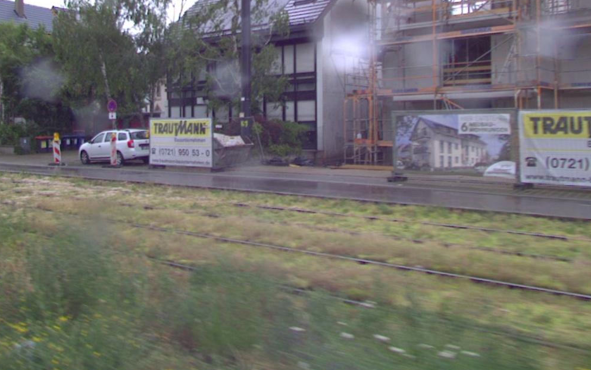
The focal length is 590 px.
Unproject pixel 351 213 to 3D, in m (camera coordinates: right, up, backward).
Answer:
(1.00, -0.49, -10.97)

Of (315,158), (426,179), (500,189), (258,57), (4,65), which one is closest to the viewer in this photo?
(500,189)

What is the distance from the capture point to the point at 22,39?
3911 centimetres

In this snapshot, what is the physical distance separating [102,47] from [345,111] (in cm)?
1254

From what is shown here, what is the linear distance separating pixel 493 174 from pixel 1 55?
3376 cm

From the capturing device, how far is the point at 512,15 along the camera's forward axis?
71.3ft

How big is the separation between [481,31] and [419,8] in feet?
10.8

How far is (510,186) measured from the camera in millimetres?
15929

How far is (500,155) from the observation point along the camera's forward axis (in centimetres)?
1545

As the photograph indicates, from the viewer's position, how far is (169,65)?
2898 cm

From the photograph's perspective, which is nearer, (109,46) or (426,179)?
(426,179)

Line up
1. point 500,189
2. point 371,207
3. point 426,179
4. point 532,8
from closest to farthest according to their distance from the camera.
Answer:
point 371,207 → point 500,189 → point 426,179 → point 532,8

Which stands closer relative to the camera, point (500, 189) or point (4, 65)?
point (500, 189)

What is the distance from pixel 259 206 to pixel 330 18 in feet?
63.1

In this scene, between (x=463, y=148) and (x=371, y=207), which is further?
(x=463, y=148)

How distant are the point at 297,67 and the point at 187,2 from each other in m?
7.18

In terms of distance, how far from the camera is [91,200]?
40.1 ft

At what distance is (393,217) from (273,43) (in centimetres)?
2117

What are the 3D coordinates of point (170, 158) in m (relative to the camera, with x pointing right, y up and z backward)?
(-4.81, 0.98, -22.55)

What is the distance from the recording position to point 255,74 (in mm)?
25934

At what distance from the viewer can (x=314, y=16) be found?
92.1 feet

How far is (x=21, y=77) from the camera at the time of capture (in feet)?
122

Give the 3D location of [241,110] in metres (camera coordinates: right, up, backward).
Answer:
(-2.45, 3.24, -26.40)
